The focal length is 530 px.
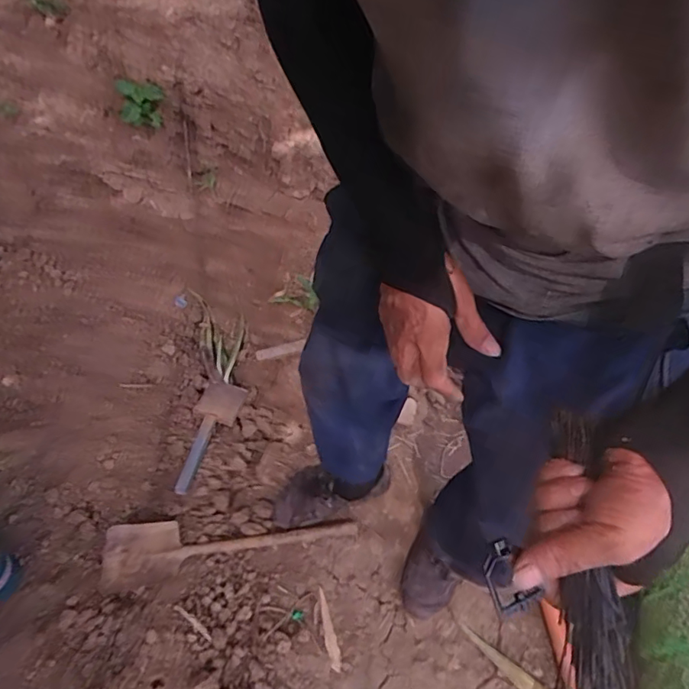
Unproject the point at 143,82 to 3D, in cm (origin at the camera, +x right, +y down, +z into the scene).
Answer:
(-52.0, -68.1, 137.8)

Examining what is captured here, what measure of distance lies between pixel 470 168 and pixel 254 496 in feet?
3.206

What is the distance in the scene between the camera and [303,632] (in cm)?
101.5

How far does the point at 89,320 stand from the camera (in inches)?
53.28

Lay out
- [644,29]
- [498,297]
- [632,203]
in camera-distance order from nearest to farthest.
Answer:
[644,29]
[632,203]
[498,297]

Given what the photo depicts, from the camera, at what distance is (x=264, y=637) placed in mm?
1013

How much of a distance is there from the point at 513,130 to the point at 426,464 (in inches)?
39.39

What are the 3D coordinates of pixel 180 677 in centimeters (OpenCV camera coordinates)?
(-29.1, 59.2, 94.5)

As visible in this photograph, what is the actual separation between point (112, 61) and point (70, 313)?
675 millimetres

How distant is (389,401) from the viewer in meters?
0.731

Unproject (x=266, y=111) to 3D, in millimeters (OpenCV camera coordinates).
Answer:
(-204, -612, 1398)

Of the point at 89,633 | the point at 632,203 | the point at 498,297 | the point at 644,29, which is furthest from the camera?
the point at 89,633

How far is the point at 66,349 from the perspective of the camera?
1.277 metres

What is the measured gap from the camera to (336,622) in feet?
3.325

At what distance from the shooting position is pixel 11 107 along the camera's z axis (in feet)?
4.677

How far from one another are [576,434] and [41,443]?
3.888ft

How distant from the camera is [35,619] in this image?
1.031m

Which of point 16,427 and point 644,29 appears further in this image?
point 16,427

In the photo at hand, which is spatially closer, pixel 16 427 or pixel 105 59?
pixel 16 427

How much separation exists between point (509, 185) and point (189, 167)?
52.73 inches

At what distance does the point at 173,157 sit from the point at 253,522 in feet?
3.239

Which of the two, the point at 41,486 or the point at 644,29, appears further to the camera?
the point at 41,486

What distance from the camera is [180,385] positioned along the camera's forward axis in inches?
52.75
